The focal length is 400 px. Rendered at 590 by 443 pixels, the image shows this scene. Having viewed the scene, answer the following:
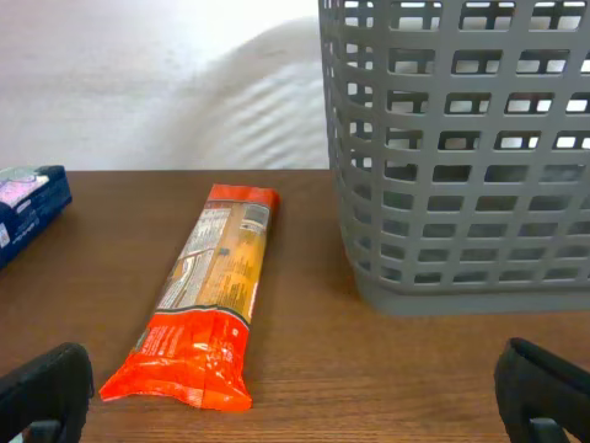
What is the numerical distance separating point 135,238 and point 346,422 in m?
0.31

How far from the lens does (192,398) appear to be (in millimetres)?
268

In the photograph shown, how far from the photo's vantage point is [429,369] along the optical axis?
0.30 m

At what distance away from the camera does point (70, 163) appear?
62.9cm

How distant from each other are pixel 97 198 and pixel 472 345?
19.28 inches

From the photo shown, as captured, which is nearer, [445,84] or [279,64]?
[445,84]

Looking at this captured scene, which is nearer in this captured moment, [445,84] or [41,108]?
[445,84]

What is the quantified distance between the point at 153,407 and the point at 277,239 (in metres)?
0.22

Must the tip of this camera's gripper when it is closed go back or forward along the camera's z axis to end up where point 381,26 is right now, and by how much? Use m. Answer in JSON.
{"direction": "forward", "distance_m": 0.111}

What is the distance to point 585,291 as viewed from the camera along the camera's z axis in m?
0.32

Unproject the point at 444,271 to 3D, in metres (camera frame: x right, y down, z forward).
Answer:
(0.114, 0.038, 0.301)

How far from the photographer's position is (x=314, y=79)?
1.835ft

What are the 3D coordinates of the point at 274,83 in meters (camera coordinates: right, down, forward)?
(-0.028, -0.194, 0.562)

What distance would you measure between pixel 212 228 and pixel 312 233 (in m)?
0.12

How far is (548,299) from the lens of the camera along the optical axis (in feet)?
1.09

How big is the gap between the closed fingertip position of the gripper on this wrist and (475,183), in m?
0.20

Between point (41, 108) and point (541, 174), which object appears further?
point (41, 108)

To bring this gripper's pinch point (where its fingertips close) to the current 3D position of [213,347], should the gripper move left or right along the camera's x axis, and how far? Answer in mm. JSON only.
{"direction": "left", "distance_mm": 56}

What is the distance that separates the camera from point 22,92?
1.883ft

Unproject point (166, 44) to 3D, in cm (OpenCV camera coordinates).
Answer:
(-17.3, -23.7, 53.9)

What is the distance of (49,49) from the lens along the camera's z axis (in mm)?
544

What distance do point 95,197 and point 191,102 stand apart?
18.7cm

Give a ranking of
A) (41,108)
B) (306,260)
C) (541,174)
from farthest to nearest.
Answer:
(41,108) → (306,260) → (541,174)

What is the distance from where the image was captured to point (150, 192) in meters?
0.56

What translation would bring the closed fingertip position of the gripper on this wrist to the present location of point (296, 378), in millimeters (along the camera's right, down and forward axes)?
(1, 81, 196)

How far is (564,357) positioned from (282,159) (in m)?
0.44

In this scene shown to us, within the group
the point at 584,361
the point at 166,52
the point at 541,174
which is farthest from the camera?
the point at 166,52
